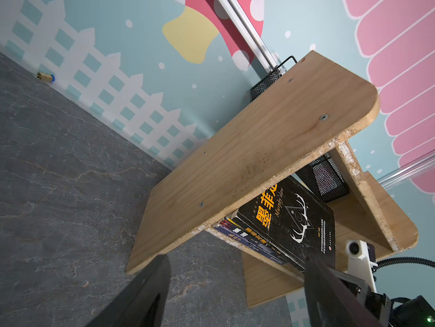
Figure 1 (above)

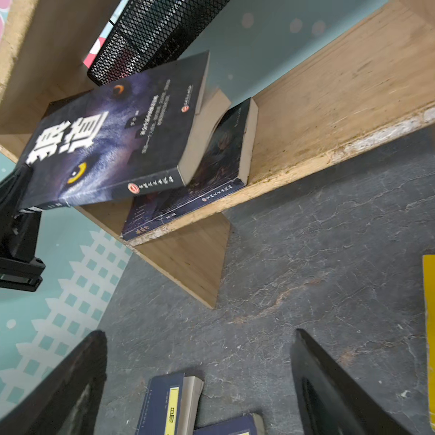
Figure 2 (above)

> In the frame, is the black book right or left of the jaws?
Left.
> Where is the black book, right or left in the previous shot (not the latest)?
Right.
